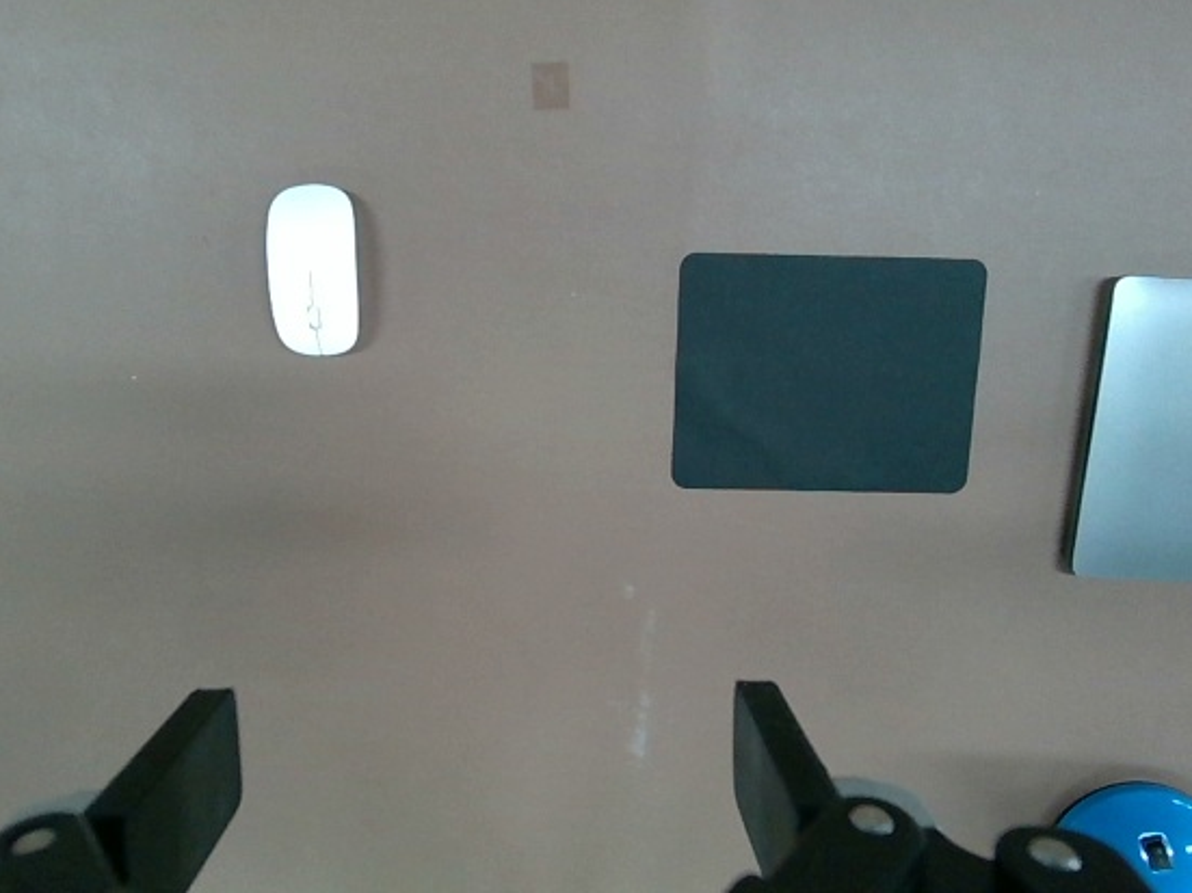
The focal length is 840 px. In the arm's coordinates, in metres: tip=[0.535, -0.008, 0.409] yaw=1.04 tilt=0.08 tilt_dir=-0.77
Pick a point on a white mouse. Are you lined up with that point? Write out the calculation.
White mouse: pixel (312, 264)
Spot straight below the gripper: (540, 371)
Offset right in the image ≈ -0.151 m
Offset up in the image ≈ 0.075 m
Image right, in the arm's axes = (cos(yaw), sin(yaw)) = (cos(1.04), sin(1.04)) = (0.506, 0.862)
Image up, in the arm's axes = (-sin(yaw), cos(yaw)) = (-0.862, 0.506)
Move = offset right × image right + offset up × image up = -0.151 × (0.506, 0.862) + 0.075 × (-0.862, 0.506) = (-0.141, -0.092) m
Target = tip + move = (0.535, -0.008) + (-0.141, -0.092) = (0.394, -0.100) m
Distance to move = √((-0.141)² + (-0.092)²) = 0.168 m
Lined up (within 0.02 m)? 0.168 ≥ 0.02, so no
